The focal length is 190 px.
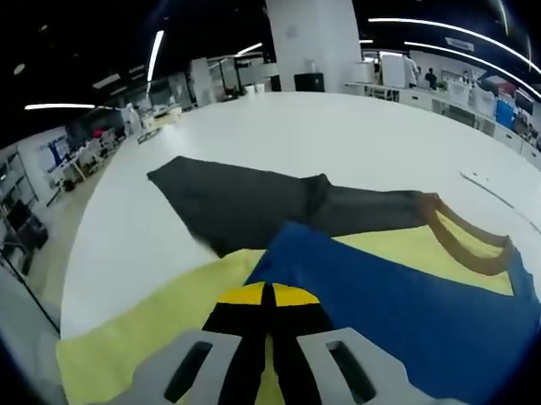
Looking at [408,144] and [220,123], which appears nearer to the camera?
[408,144]

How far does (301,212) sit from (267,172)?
9.9 centimetres

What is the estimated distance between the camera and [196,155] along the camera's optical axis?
0.383 meters

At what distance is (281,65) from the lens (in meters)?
2.576

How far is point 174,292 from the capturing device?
12.9 cm

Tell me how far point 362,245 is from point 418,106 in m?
2.205

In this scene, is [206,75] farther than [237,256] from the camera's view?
Yes

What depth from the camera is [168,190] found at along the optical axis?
0.890 feet

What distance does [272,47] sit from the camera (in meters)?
2.507

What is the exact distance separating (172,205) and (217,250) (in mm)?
118

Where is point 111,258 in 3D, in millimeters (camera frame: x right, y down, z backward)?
(-192, 68, -168)

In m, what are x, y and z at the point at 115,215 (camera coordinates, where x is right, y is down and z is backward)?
(-0.259, 0.023, -0.245)

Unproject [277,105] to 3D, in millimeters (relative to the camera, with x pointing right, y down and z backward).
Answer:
(29, -407, -734)

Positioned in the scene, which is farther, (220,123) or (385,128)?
(220,123)

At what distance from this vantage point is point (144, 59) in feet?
11.550

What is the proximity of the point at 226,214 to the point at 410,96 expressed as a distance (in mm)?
2261

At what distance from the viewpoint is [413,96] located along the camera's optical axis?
1383 mm

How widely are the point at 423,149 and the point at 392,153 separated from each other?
8.7cm

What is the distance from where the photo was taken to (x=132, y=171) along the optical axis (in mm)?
403

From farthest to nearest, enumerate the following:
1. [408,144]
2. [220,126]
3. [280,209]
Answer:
[220,126]
[408,144]
[280,209]

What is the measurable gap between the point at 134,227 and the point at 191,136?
406 mm

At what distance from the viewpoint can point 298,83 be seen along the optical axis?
2261 millimetres

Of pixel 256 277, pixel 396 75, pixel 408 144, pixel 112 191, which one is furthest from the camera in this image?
pixel 396 75
